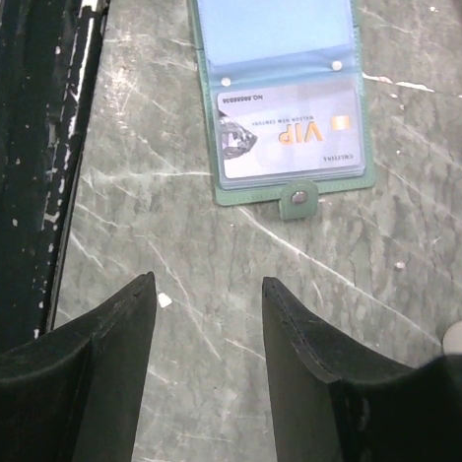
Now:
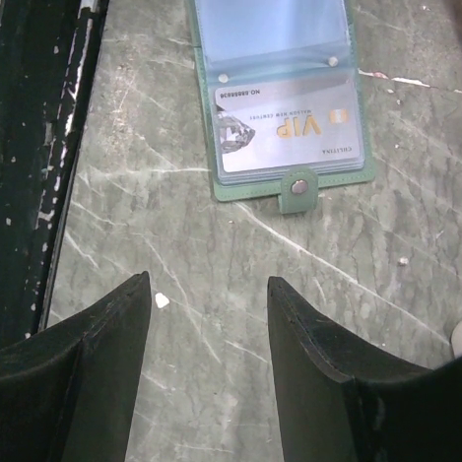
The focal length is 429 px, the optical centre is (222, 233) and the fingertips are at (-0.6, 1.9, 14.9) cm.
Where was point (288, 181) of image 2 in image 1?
[288, 192]
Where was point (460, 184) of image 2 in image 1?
[459, 191]
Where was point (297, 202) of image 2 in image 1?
[296, 210]
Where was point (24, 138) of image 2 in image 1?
[27, 140]
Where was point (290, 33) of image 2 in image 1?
[294, 36]
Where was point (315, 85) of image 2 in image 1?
[318, 91]
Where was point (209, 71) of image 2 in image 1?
[211, 74]
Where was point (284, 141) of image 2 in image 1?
[286, 147]
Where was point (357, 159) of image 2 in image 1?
[358, 166]
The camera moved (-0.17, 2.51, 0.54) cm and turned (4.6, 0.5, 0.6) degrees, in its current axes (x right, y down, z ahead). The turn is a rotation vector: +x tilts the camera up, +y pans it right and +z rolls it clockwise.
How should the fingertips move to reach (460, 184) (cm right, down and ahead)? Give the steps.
In image 1: (459, 191)
Lens distortion: small
Without the rotation = (459, 191) rotated by (-4.6, -0.5, -0.6) degrees = (453, 223)
Disparity in y = 223 − 184 = 39 px
Pixels from centre = 223 − 233 = -10 px
Depth = (focal length × move down − pixels from centre × move ahead) ÷ disparity = (429 × 2.51 − (-10) × 0.54) ÷ 39 = (1076.79 − (-5.4)) ÷ 39 = 1082.19 ÷ 39 = 27.7 cm
Right of the camera = (x − centre x) × depth ÷ focal length = (460 − 222) × 27.7 ÷ 429 = 15.4 cm
Down from the camera = (y − centre y) × depth ÷ focal length = (184 − 233) × 27.7 ÷ 429 = -3.2 cm
From the fingertips = (right, down, depth) − fingertips = (15.4, -3.2, 27.7) − (-0.6, 1.9, 14.9) = (16.0, -5.1, 12.8) cm
Between the fingers? no
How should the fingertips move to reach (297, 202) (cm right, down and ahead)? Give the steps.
In image 1: (296, 210)
Lens distortion: small
Without the rotation = (296, 210) rotated by (-4.6, -0.5, -0.6) degrees = (292, 244)
Disparity in y = 244 − 202 = 42 px
Pixels from centre = 244 − 233 = 11 px
Depth = (focal length × move down − pixels from centre × move ahead) ÷ disparity = (429 × 2.51 − 11 × 0.54) ÷ 42 = (1076.79 − 5.94) ÷ 42 = 1070.85 ÷ 42 = 25.5 cm
Right of the camera = (x − centre x) × depth ÷ focal length = (297 − 222) × 25.5 ÷ 429 = 4.5 cm
Down from the camera = (y − centre y) × depth ÷ focal length = (202 − 233) × 25.5 ÷ 429 = -1.8 cm
From the fingertips = (right, down, depth) − fingertips = (4.5, -1.8, 25.5) − (-0.6, 1.9, 14.9) = (5.1, -3.7, 10.6) cm
Between the fingers? no
